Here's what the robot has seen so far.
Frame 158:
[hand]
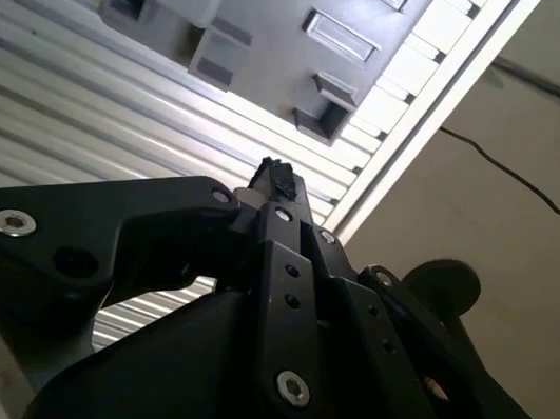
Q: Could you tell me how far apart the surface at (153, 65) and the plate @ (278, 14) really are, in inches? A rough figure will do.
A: 4 inches
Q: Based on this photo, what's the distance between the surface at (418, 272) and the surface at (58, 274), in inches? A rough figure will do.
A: 63 inches
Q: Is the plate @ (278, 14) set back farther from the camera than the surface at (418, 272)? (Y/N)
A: N
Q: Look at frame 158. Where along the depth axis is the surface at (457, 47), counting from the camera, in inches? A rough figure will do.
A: 13 inches
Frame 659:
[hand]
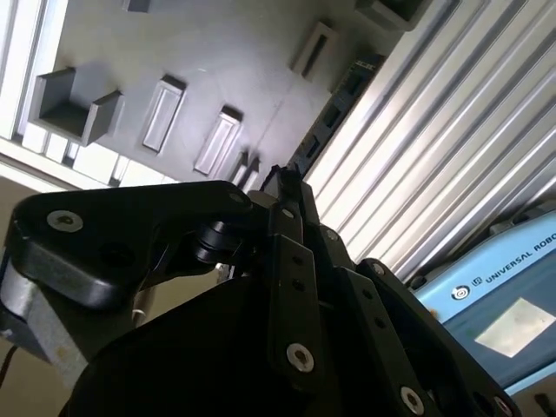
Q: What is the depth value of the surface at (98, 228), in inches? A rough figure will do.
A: 3 inches
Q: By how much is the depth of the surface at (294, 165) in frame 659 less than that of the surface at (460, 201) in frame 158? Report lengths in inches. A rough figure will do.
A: 48 inches
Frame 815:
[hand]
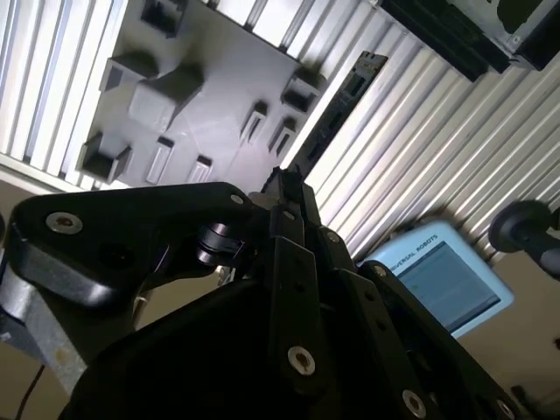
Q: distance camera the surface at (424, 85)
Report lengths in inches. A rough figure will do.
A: 15 inches
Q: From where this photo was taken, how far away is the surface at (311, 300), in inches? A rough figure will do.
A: 3 inches
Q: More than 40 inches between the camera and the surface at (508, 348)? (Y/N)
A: Y
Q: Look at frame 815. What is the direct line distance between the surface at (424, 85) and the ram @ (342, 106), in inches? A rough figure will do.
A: 11 inches
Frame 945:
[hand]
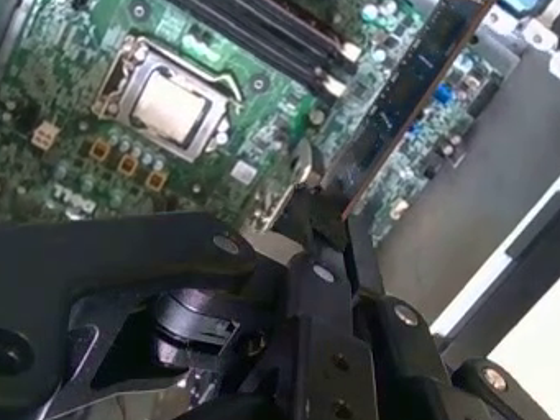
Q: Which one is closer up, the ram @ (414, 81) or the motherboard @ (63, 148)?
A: The ram
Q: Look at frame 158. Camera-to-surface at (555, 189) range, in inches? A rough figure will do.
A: 55 inches
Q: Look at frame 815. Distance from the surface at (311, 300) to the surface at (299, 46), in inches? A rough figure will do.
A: 13 inches
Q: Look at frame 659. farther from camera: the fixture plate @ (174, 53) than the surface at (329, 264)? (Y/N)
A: Y
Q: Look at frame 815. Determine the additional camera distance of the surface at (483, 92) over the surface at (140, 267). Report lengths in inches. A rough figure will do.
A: 12 inches
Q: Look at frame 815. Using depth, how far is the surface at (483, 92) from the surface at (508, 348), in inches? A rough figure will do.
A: 80 inches
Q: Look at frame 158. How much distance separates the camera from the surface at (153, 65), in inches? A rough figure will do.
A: 13 inches
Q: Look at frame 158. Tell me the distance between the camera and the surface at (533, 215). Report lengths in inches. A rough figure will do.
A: 57 inches
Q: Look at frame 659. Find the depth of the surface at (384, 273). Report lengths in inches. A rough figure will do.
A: 4 inches
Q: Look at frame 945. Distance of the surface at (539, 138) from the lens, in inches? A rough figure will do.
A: 12 inches
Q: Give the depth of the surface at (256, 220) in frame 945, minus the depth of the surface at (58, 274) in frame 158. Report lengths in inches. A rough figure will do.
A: 12 inches
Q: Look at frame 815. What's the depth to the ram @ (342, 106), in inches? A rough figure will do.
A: 6 inches
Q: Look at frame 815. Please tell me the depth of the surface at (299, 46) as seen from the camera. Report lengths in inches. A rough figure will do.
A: 14 inches
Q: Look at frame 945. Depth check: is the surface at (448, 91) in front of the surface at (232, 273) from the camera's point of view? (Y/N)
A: N
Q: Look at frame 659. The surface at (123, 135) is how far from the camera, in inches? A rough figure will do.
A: 11 inches
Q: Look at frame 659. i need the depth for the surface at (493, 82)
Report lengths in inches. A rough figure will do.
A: 10 inches
